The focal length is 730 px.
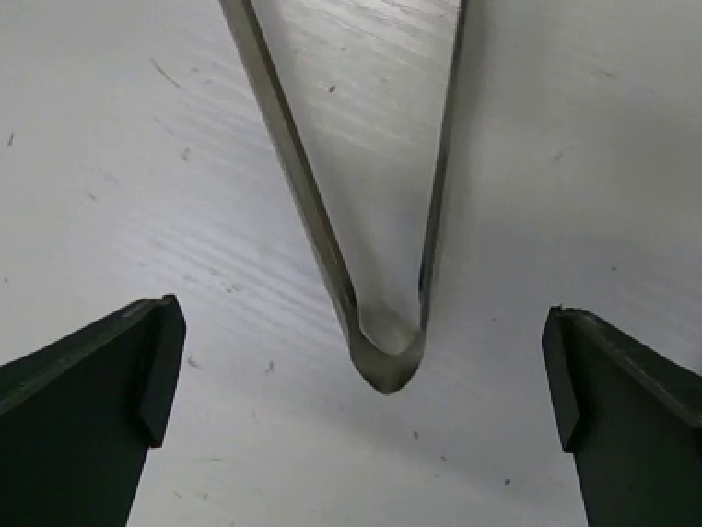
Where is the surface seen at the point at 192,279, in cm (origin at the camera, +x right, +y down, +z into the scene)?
(-4.9, 0.5, 23.1)

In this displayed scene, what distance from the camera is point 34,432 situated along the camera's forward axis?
0.100 m

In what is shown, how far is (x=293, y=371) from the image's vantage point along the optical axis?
23.4 cm

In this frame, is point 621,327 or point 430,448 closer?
point 621,327

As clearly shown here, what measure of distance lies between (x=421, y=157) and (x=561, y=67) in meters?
0.045

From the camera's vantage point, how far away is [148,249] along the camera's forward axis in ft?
0.755

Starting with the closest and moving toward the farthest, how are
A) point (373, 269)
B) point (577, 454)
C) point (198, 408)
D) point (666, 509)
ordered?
point (666, 509)
point (577, 454)
point (373, 269)
point (198, 408)

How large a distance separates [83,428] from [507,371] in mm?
138

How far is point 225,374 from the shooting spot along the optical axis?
23.9 cm

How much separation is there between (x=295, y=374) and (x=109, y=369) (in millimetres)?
113

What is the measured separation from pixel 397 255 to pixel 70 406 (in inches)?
4.77

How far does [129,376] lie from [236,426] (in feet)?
0.378

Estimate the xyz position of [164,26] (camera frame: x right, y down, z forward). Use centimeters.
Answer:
(-5.3, -6.8, 20.8)

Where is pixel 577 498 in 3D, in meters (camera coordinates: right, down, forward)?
(0.072, 0.075, 0.229)

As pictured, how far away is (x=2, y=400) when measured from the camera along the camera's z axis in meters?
0.097

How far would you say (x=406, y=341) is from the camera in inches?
8.80

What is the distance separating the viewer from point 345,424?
0.236 metres

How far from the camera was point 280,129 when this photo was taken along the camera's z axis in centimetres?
21.0

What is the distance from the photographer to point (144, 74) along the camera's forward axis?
0.699 ft

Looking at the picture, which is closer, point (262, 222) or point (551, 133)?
point (551, 133)

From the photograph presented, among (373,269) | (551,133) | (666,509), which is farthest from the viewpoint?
(373,269)

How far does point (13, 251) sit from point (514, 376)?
16.5cm

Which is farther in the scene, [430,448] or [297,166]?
[430,448]
